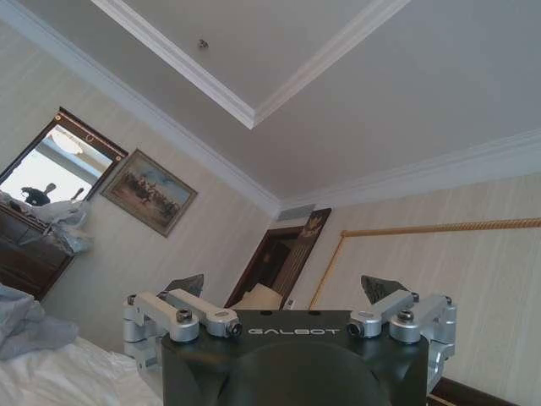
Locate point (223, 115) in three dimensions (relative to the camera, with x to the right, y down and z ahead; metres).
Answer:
(-0.402, -0.828, 3.055)

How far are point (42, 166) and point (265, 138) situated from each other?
209.8cm

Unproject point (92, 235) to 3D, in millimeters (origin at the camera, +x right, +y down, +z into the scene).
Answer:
(-1706, 297, 3220)

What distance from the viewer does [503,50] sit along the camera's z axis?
144.4 centimetres

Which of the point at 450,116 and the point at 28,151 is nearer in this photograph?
the point at 450,116

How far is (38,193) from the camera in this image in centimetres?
302.6

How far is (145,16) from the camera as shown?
8.447 ft

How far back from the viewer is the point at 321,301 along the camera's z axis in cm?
236.3

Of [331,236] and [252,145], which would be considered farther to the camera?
[252,145]

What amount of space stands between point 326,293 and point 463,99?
4.854ft

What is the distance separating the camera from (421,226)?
6.588 feet

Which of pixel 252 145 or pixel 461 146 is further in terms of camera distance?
pixel 252 145

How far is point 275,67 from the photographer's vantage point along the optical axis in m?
2.384

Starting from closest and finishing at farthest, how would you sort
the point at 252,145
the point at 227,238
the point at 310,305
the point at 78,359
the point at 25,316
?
1. the point at 25,316
2. the point at 78,359
3. the point at 310,305
4. the point at 252,145
5. the point at 227,238

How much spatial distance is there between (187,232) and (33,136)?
171.5 centimetres

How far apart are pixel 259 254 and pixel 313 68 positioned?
7.422ft

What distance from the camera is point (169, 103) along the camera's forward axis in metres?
3.367

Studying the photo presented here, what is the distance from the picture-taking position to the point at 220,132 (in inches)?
132.94

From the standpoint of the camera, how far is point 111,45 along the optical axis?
293.9 cm

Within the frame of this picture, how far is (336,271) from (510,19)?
172.1cm

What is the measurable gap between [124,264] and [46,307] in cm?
74.1

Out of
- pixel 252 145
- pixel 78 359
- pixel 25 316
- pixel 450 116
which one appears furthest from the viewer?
pixel 252 145

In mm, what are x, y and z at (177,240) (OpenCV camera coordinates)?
(-971, 382, 3573)
